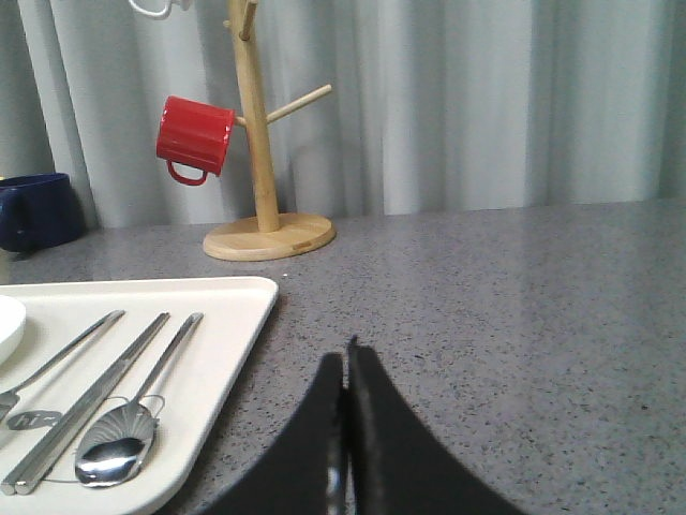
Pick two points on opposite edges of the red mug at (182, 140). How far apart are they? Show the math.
True size ≈ 6.5 cm
Edge pixels: (159, 135), (225, 151)
Size in the image = √((225 - 159)² + (151 - 135)²) = 68 px
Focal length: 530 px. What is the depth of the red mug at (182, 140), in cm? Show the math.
Distance = focal length × true size / size in the image = 530 × 6.5 / 68 = 50.7 cm
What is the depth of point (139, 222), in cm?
72.1
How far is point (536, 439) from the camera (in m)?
0.261
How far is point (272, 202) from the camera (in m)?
0.592
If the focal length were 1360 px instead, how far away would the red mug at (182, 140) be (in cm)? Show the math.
Distance = focal length × true size / size in the image = 1360 × 6.5 / 68 = 130.0 cm
